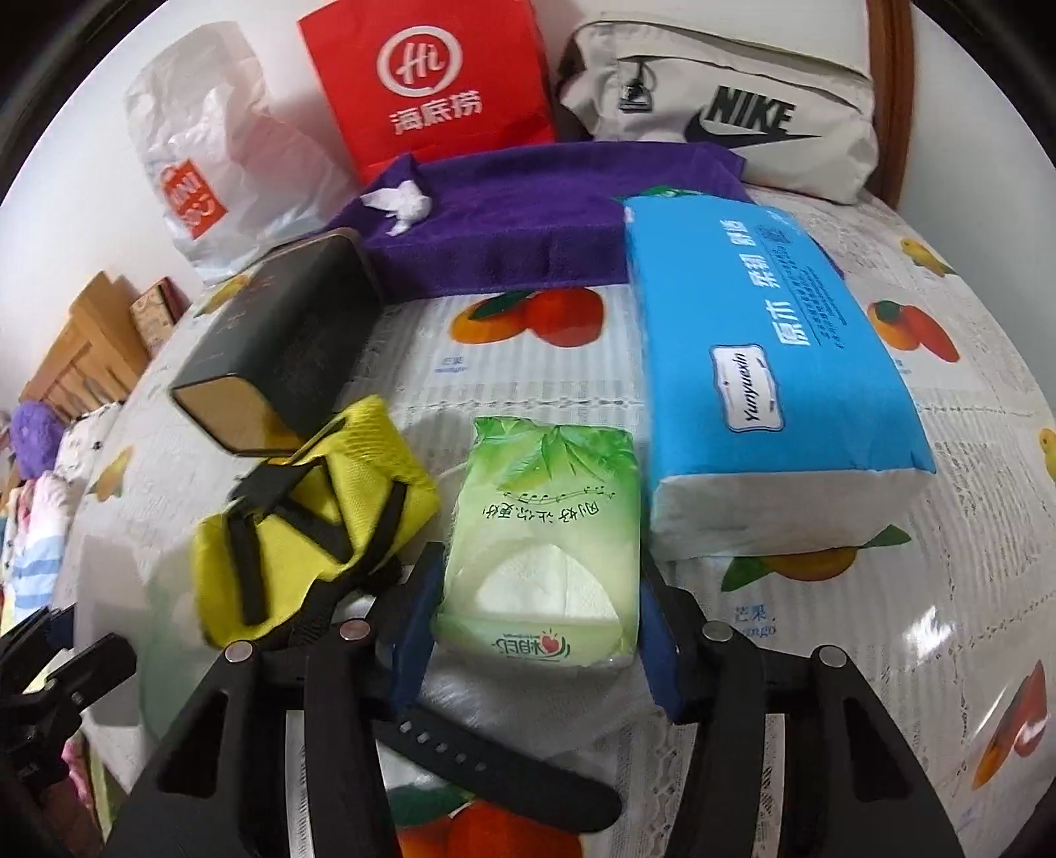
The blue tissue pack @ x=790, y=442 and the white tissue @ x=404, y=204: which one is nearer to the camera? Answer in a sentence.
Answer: The blue tissue pack is nearer.
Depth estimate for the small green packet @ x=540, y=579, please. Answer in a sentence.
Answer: That's 0.096 m.
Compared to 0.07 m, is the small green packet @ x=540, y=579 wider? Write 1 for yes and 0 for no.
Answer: 0
